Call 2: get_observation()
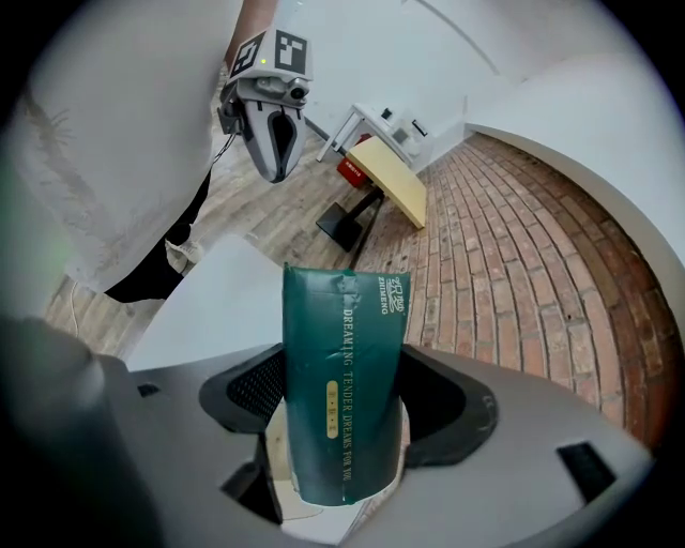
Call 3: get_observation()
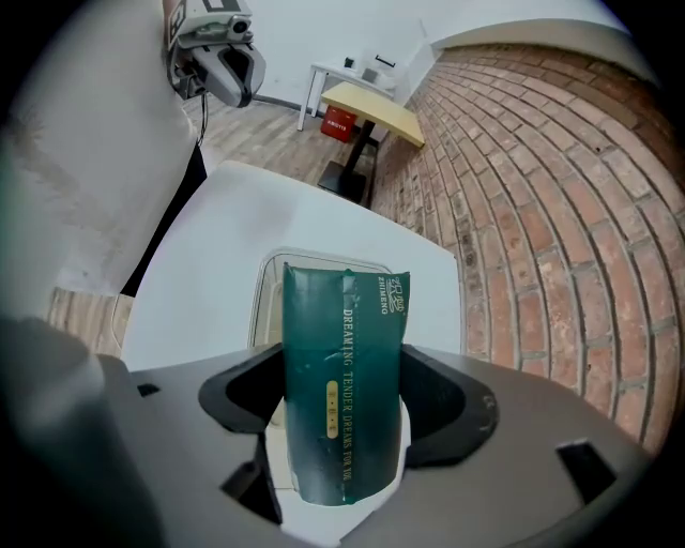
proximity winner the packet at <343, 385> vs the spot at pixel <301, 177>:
the packet at <343, 385>
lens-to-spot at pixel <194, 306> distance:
17.1cm
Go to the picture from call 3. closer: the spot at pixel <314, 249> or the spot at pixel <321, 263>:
the spot at pixel <321, 263>
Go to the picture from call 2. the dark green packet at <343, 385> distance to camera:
7.2cm
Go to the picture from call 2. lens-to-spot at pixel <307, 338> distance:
7.5cm
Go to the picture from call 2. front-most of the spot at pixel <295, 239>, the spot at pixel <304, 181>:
the spot at pixel <295, 239>
